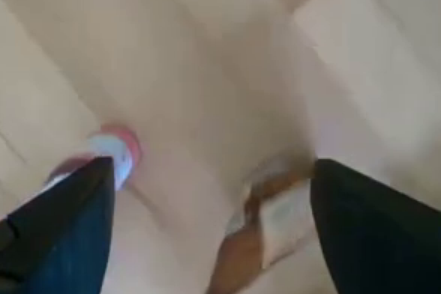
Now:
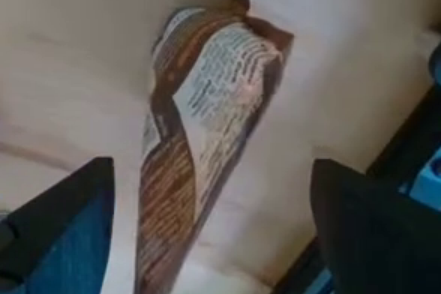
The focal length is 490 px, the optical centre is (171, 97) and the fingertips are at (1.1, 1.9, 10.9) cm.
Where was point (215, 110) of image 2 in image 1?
[288, 223]
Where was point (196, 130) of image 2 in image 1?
[271, 230]
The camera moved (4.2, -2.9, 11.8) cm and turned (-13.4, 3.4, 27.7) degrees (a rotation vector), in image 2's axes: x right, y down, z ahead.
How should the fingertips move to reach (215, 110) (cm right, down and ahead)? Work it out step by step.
Same point in image 1: (288, 223)
Lens distortion: small
Without the rotation = (288, 223) rotated by (13.4, -3.4, -27.7) degrees = (274, 50)
Parallax in y = 50 - 110 = -60 px
Pixels from centre = 50 - 97 = -47 px
Depth = (focal length * move down - pixels from centre * move ahead) / parallax = (490 * (-2.9) - (-47) * 11.8) / (-60) = (-1421 - (-554.6)) / (-60) = -866.4 / (-60) = 14.4 cm
Right of the camera = (x - centre x) * depth / focal length = (215 - 171) * 14.4 / 490 = 1.3 cm
Down from the camera = (y - centre y) * depth / focal length = (110 - 97) * 14.4 / 490 = 0.4 cm
Offset = (right, down, depth) - fingertips = (1.3, 0.4, 14.4) - (1.1, 1.9, 10.9) = (0.2, -1.5, 3.5) cm
Would the fingertips close on that exact spot? no
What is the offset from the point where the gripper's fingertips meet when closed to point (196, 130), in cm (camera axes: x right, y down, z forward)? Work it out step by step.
Same point in image 1: (271, 230)
Lens distortion: small
Without the rotation = (271, 230) rotated by (13.4, -3.4, -27.7) degrees = (262, 64)
Parallax in x = 262 - 196 = 66 px
Pixels from centre = 262 - 171 = 91 px
Depth = (focal length * move right - pixels from centre * move ahead) / parallax = (490 * 4.2 - 91 * 11.8) / 66 = (2058 - 1073.8) / 66 = 984.2 / 66 = 14.9 cm
Right of the camera = (x - centre x) * depth / focal length = (196 - 171) * 14.9 / 490 = 0.8 cm
Down from the camera = (y - centre y) * depth / focal length = (130 - 97) * 14.9 / 490 = 1.0 cm
Offset = (right, down, depth) - fingertips = (0.8, 1.0, 14.9) - (1.1, 1.9, 10.9) = (-0.3, -0.9, 4.0) cm
Would the fingertips close on that exact spot? no
